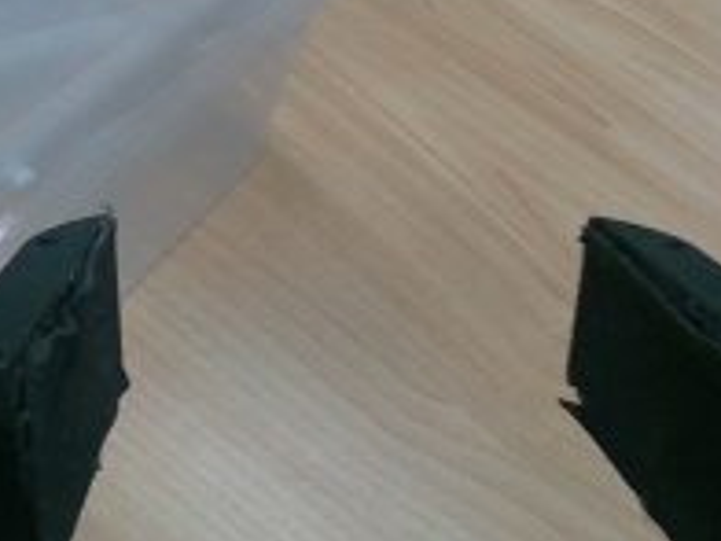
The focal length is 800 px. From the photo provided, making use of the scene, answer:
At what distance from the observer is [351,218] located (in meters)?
0.300

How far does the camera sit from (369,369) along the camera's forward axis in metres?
0.276

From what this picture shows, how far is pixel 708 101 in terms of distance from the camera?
1.232 feet

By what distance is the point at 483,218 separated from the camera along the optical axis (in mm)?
316

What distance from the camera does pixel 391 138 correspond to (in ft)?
1.053

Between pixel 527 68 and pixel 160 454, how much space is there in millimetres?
227

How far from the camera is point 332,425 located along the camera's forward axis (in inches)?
10.41

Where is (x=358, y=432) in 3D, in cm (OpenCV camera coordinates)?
(-0.1, 5.3, 26.6)

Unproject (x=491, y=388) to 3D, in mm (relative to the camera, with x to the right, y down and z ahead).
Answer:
(44, 40, 286)

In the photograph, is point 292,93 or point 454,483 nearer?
point 454,483

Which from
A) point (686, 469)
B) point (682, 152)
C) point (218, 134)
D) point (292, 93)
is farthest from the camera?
point (682, 152)

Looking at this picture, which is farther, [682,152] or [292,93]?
[682,152]

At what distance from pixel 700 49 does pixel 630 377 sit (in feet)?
1.134

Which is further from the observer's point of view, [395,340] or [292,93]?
[292,93]

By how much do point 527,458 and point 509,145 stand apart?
0.127 meters

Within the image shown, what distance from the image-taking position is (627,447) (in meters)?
0.093

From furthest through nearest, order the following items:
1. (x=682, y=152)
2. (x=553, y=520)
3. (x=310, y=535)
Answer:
(x=682, y=152) > (x=553, y=520) > (x=310, y=535)

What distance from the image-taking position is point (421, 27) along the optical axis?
349 millimetres

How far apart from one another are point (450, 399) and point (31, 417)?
0.222 meters

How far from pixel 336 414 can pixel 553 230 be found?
119 millimetres

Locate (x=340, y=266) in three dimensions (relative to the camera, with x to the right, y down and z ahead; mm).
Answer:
(-8, -2, 290)

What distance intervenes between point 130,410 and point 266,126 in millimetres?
116

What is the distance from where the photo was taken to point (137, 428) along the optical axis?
0.808ft
